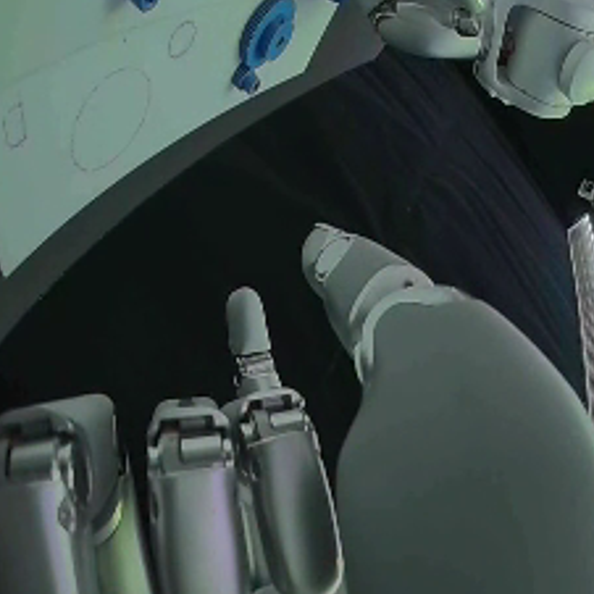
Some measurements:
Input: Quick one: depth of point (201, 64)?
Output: 0.258m, roughly.
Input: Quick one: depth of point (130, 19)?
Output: 0.157m, roughly.
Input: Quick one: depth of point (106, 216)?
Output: 0.299m, roughly.
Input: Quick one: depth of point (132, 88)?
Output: 0.210m, roughly.
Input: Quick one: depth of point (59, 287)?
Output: 0.287m, roughly.
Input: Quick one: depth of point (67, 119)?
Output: 0.176m, roughly.
